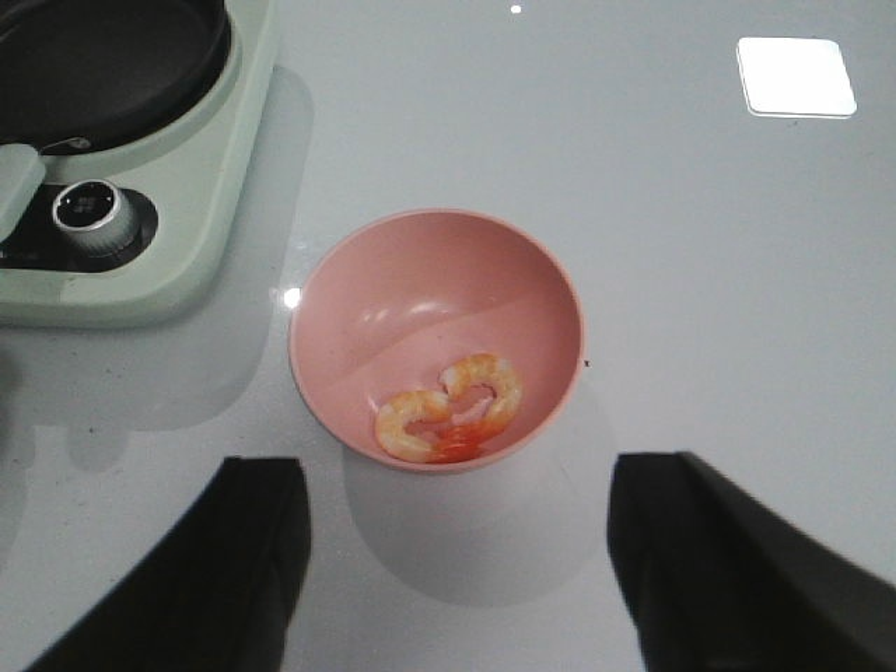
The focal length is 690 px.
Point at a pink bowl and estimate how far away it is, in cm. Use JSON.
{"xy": [427, 287], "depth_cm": 36.6}
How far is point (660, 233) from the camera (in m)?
0.410
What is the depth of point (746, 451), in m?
0.343
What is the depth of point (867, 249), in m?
0.402
